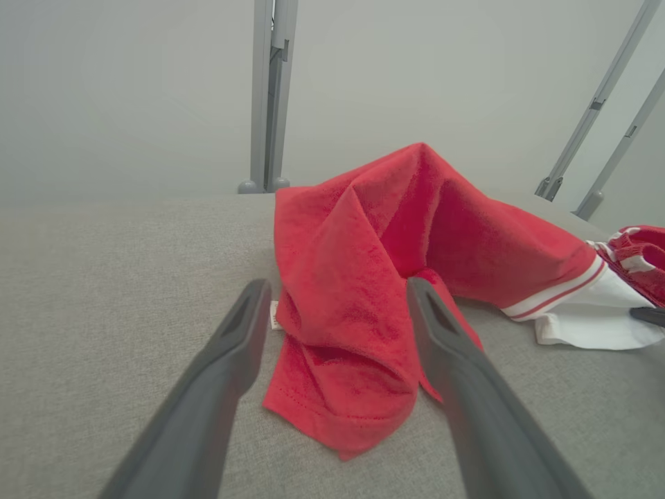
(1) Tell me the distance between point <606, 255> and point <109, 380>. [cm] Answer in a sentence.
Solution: From point <606, 255> to point <109, 380> it is 51.1cm.
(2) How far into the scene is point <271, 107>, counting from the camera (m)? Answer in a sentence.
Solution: The depth of point <271, 107> is 0.654m.
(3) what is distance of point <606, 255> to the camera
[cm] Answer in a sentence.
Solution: Measured from the camera, point <606, 255> is 40.7cm away.
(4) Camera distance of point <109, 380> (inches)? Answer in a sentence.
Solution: Looking through the camera, point <109, 380> is about 7.6in away.
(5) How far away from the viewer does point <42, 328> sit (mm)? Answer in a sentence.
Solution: Looking through the camera, point <42, 328> is about 211mm away.
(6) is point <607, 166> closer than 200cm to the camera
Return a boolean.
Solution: true
